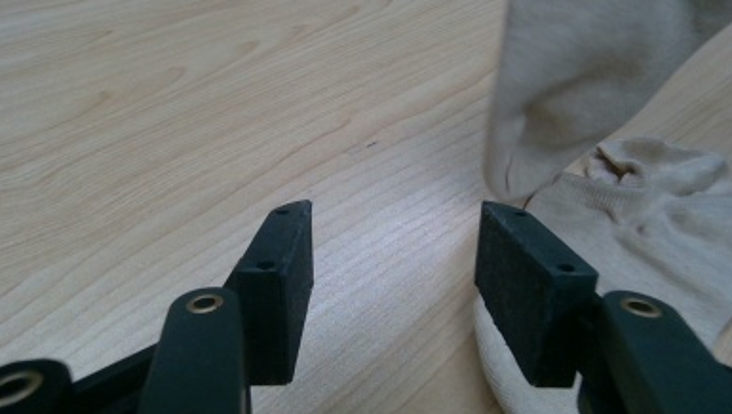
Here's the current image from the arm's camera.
**The hanging sock @ (x=569, y=76) vs pixel (x=263, y=314), which is nearer the lens?**
pixel (x=263, y=314)

**How much more distant from the viewpoint is the flat fabric @ (x=654, y=219) than pixel (x=191, y=283)?**
approx. 1.5 inches

**Am I right that pixel (x=109, y=318) is closer to the camera than pixel (x=164, y=369), or not? Reply YES or NO.**
NO

**I need the actual distance from pixel (x=164, y=369) to the flat fabric @ (x=654, y=219), not the on-screen one.**
approx. 8.3 inches

**How do pixel (x=44, y=88) and pixel (x=594, y=112) compare, which is closer to the camera?**
pixel (x=594, y=112)

